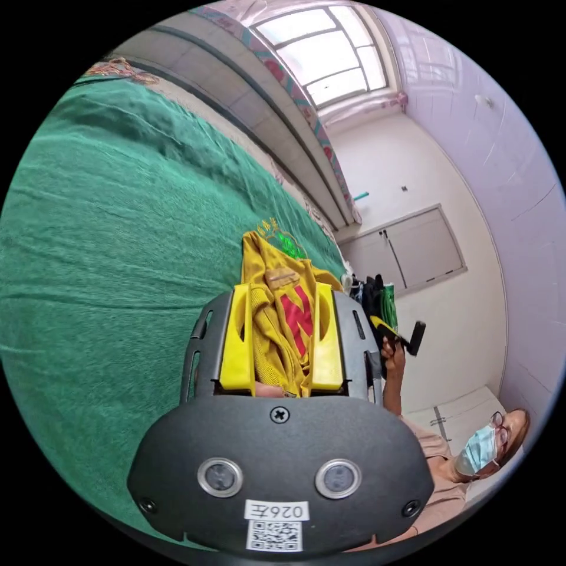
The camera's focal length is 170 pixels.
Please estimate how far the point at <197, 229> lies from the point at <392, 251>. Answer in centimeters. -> 325.4 cm.
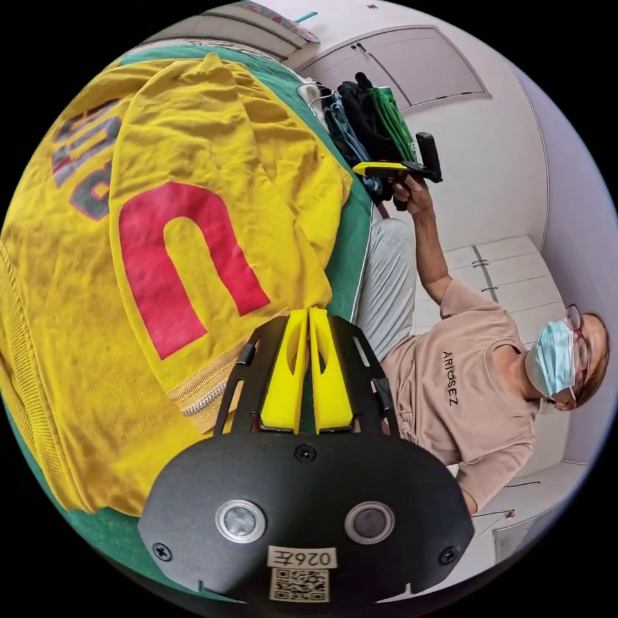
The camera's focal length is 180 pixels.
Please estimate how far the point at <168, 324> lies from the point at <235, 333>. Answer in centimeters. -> 7.1 cm.
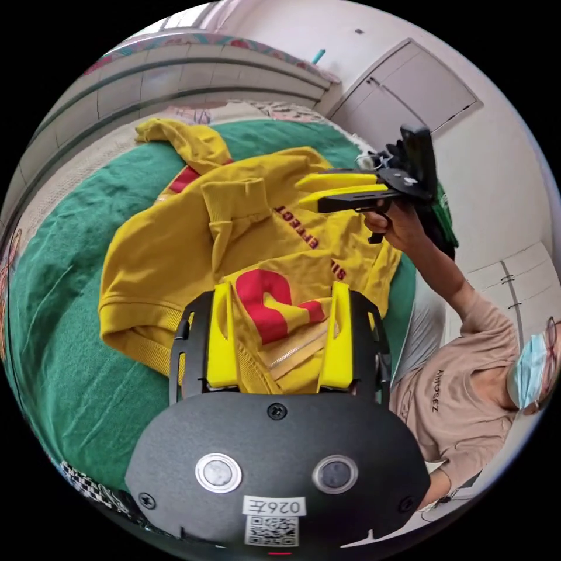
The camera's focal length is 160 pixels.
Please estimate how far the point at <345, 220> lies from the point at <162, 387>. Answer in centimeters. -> 52.8 cm.
